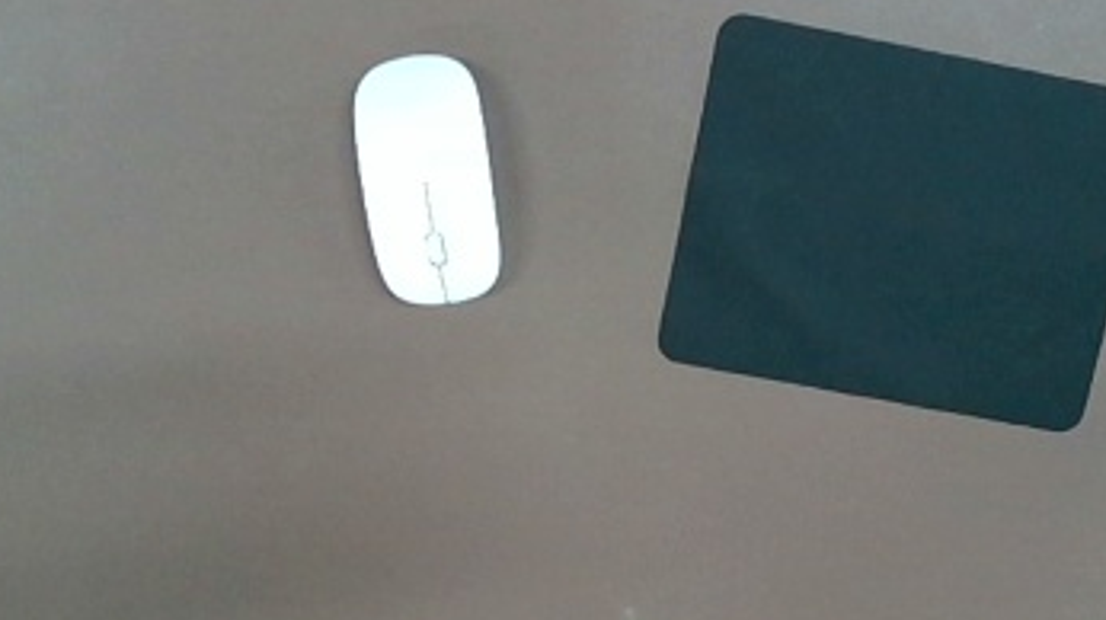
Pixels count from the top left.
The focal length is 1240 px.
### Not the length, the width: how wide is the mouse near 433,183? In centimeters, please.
6 cm

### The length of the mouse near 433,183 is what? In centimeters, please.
12 cm

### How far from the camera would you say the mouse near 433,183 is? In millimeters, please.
567 mm

